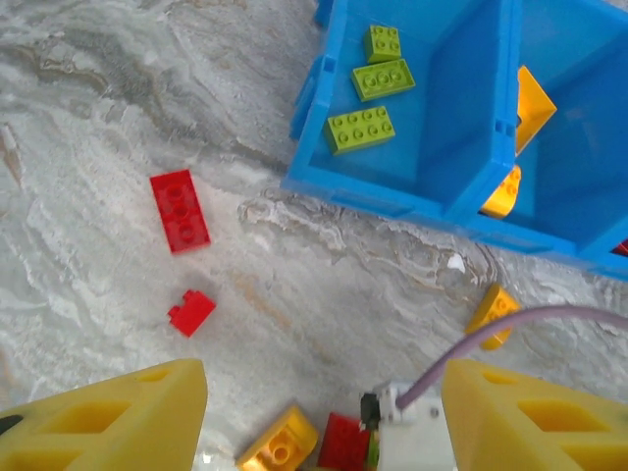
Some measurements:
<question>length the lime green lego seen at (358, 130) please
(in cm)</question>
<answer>close to 6.7 centimetres</answer>
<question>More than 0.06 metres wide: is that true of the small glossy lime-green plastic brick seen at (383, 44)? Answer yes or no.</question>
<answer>No.</answer>
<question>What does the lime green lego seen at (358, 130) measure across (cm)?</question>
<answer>roughly 3.4 centimetres</answer>
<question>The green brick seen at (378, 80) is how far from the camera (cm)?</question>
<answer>The camera is 39.3 centimetres from the green brick seen at (378, 80).</answer>
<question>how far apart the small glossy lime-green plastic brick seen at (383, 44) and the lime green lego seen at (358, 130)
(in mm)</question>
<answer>About 104 millimetres, straight-line.</answer>
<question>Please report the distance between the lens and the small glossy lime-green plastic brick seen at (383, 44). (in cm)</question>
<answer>Looks like 39.1 centimetres.</answer>
